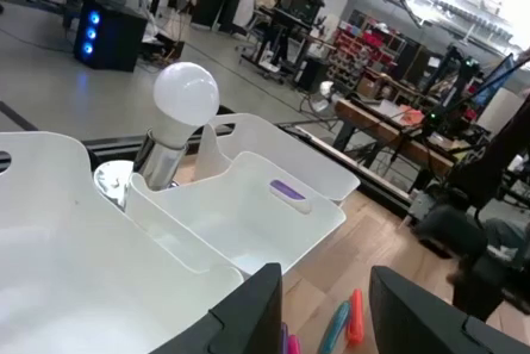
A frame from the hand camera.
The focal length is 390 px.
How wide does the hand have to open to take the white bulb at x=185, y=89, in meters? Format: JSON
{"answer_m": 0.054}
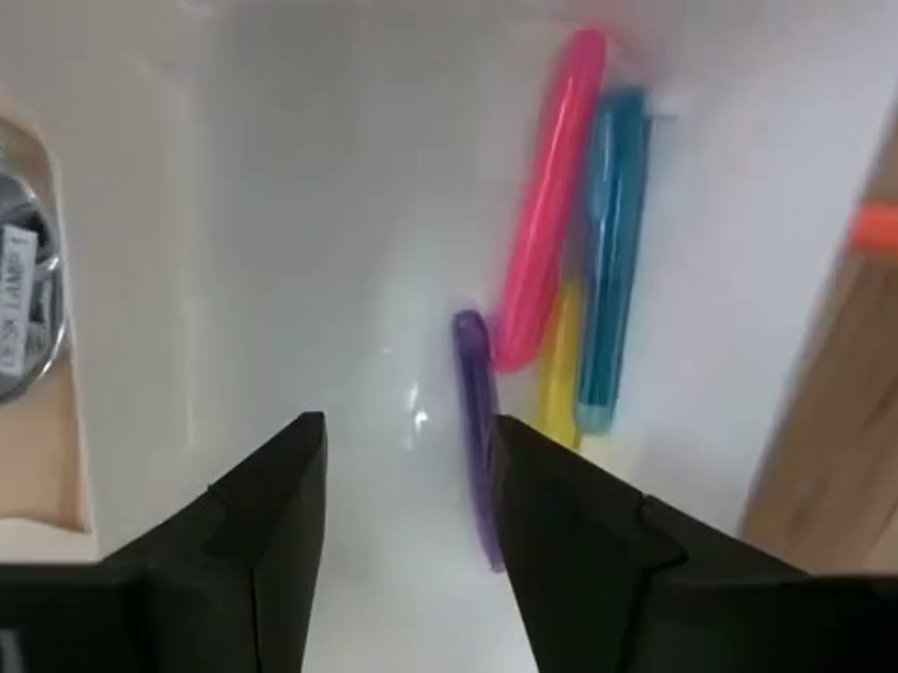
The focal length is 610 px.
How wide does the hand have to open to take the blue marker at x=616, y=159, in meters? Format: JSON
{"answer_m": 0.013}
